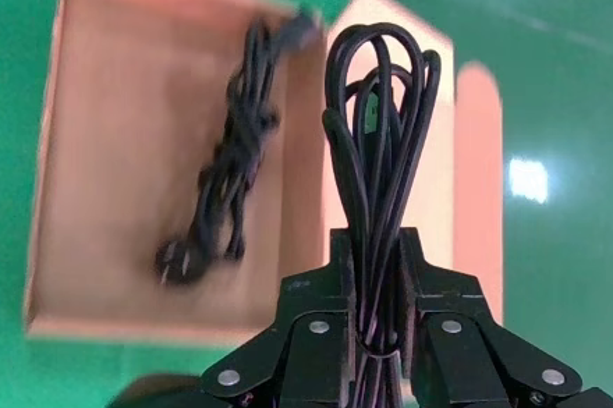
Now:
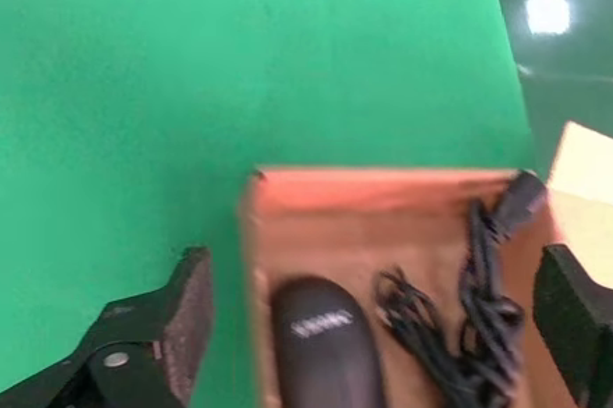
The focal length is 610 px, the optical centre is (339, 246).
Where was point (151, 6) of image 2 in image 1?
out of view
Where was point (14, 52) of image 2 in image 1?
out of view
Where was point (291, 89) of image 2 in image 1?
out of view
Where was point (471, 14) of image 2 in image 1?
out of view
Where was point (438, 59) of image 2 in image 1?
out of view
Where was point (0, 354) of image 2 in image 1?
out of view
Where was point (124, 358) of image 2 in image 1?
on the gripper
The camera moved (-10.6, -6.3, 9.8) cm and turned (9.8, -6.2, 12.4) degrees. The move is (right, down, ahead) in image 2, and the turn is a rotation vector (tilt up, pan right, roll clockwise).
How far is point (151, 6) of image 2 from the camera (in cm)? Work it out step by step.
In image 1: out of view, so can't triangulate
Depth ≈ 36.7 cm
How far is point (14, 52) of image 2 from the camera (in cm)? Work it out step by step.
In image 1: out of view, so can't triangulate
Depth ≈ 32.7 cm
